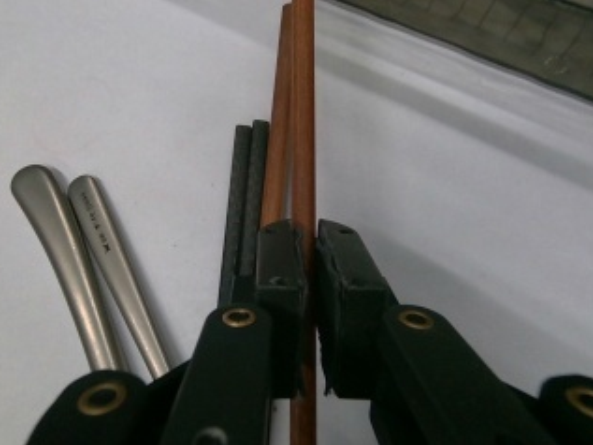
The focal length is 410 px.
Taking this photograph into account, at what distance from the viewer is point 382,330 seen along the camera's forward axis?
0.069 m

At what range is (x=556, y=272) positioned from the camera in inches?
5.03

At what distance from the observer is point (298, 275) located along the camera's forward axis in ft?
0.251

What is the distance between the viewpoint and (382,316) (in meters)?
0.071

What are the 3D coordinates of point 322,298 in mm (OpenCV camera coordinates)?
(5, 16, 85)

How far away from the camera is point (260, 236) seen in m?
0.092

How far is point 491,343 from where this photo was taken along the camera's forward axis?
12.3 centimetres

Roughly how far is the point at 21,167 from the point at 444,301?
17.3 centimetres

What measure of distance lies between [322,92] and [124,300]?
0.347 feet

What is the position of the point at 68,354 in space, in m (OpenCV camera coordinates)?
(-0.079, 0.046, 0.134)

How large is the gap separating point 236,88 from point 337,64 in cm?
4.1

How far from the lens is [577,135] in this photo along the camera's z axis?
141 millimetres

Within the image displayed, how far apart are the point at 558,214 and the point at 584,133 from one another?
0.101ft

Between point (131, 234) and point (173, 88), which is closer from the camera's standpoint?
point (131, 234)

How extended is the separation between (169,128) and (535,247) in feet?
0.448

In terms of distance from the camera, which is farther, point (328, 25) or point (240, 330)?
point (328, 25)

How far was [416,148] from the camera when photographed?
0.146 m

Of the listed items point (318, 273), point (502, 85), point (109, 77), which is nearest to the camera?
point (318, 273)

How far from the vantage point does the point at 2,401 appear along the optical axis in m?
0.131

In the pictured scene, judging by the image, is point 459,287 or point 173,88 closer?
point 459,287

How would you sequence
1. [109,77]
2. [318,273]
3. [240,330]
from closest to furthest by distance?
[240,330] < [318,273] < [109,77]

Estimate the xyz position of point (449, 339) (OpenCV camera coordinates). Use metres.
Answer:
(0.024, 0.018, 0.066)

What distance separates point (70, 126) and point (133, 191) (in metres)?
0.048
